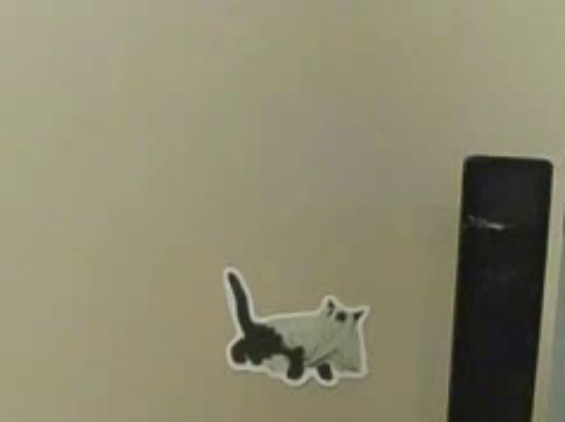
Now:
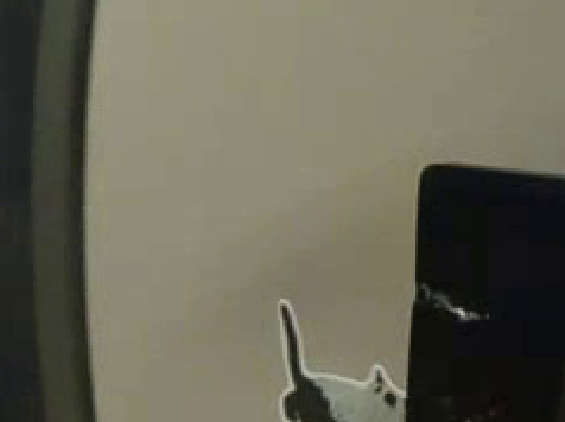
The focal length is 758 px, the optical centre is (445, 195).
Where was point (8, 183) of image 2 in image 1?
out of view
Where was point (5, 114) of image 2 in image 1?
out of view
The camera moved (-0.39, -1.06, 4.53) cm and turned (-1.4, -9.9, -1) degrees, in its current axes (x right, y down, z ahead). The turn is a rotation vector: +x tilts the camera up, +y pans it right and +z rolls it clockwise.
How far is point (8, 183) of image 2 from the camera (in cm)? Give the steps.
Match in image 1: out of view, so can't triangulate
Estimated depth ~ 38.3 cm
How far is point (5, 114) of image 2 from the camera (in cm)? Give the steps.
Match in image 1: out of view, so can't triangulate
Estimated depth ~ 37.9 cm
